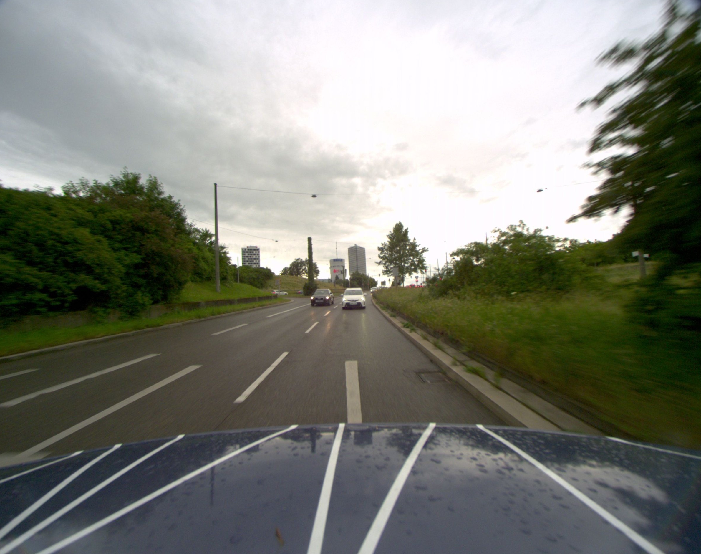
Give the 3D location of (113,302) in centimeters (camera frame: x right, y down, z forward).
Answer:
(-1066, 112, 1125)

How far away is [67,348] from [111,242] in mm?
6176

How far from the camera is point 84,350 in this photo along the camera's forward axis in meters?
7.62

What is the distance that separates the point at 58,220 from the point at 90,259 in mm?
1945

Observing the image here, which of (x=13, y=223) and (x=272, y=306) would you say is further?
(x=272, y=306)

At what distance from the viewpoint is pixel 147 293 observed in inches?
536

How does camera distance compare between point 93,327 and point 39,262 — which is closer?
point 39,262

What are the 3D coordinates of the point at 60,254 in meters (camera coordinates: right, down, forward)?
(-10.32, -0.76, 8.92)

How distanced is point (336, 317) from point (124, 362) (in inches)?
401

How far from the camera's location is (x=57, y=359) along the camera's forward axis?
21.9 feet

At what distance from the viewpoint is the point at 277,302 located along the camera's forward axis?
2802 cm

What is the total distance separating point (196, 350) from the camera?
7547 millimetres

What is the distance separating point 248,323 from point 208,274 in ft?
46.7

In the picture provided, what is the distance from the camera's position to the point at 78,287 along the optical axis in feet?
30.8

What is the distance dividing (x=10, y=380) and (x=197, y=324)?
8.48 metres

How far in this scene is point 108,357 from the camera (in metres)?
6.86

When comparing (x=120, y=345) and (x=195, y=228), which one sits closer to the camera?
(x=120, y=345)

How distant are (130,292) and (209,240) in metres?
23.0

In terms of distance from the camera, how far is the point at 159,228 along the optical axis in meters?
13.4

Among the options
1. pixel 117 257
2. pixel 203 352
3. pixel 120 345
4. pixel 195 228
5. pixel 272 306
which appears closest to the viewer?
pixel 203 352

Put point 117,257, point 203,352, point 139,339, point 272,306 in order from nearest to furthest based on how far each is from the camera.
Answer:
point 203,352 → point 139,339 → point 117,257 → point 272,306

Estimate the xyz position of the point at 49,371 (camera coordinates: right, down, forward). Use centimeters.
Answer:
(-683, 212, 557)

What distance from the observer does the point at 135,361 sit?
6.39 meters
